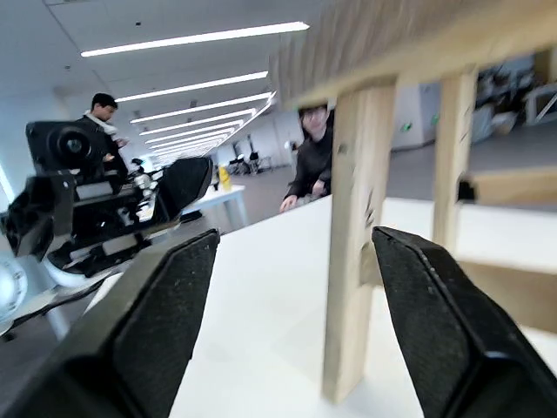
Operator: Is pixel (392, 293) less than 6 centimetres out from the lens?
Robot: no
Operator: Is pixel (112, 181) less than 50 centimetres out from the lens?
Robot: yes
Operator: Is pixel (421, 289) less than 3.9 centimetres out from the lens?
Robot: no
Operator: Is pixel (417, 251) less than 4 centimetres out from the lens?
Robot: no
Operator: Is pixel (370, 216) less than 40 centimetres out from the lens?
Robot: yes
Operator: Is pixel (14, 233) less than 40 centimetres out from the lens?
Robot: yes
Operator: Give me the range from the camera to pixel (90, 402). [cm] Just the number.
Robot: 7.1
